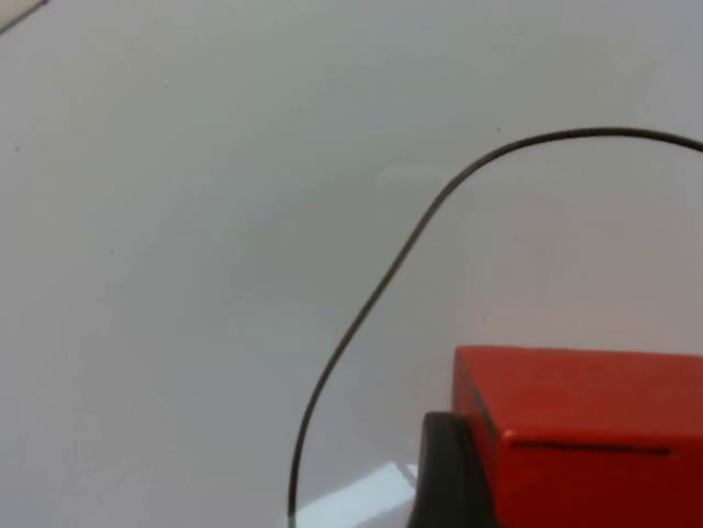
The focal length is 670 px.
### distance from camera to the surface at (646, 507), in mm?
That's 86 millimetres.

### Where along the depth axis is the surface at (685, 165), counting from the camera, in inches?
5.2 inches, roughly.

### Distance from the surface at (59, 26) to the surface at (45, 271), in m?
0.049 metres or so.

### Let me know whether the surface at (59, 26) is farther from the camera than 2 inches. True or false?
true

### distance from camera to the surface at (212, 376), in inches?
Roughly 5.5 inches.

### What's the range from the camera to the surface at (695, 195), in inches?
It's about 5.2 inches away.

